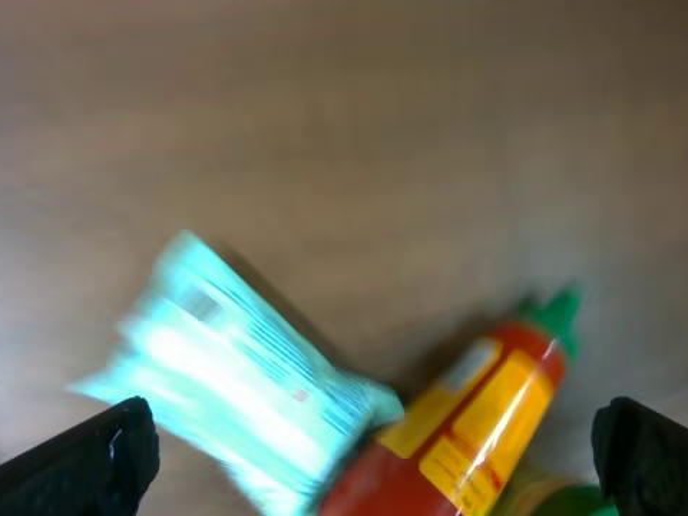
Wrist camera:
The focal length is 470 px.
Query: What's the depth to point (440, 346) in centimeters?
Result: 25.1 cm
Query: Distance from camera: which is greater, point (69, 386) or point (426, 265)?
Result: Point (426, 265)
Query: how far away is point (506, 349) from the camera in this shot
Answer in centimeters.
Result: 21.8 cm
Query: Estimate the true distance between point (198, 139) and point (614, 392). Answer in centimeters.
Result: 27.6 cm
